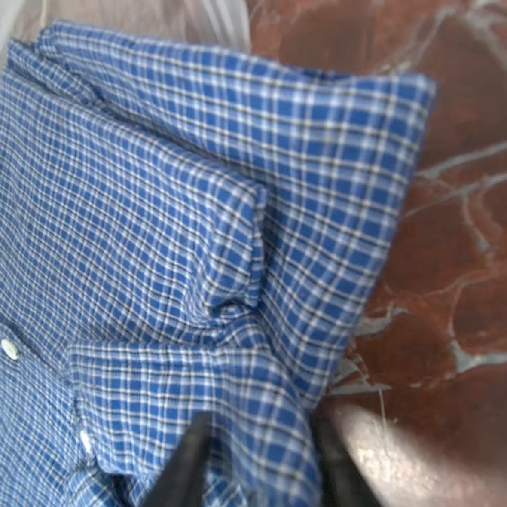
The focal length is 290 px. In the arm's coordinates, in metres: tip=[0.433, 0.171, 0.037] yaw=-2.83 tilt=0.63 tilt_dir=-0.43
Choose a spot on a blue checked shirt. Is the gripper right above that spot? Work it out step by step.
Blue checked shirt: at (199, 176)
Going straight down, the gripper lands at: (261, 424)
Error right in the picture ≈ -0.013 m
Error up in the picture ≈ 0.074 m
Picture right, in the arm's axes = (cos(yaw), sin(yaw)) = (cos(-2.83), sin(-2.83)) = (-0.952, -0.307)
Picture up, in the arm's axes = (-sin(yaw), cos(yaw)) = (0.307, -0.952)
Move = error right × picture right + error up × picture up = -0.013 × (-0.952, -0.307) + 0.074 × (0.307, -0.952) = (0.035, -0.066) m
Target = tip + move = (0.433, 0.171) + (0.035, -0.066) = (0.468, 0.105) m
Distance to move = √(0.035² + (-0.066)²) = 0.075 m
Lined up (within 0.02 m)? 0.075 ≥ 0.02, so no
